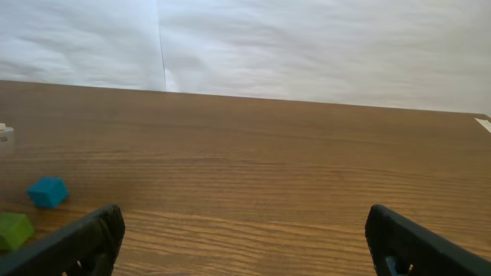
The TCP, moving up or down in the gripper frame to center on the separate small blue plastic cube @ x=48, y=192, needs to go 12 cm down.
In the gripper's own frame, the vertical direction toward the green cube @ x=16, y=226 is down.
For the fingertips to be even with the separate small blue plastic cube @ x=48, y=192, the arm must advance 16 cm.
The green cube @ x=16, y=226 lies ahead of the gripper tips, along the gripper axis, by 11 cm.
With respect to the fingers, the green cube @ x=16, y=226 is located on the left.
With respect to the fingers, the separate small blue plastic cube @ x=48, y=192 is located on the left.
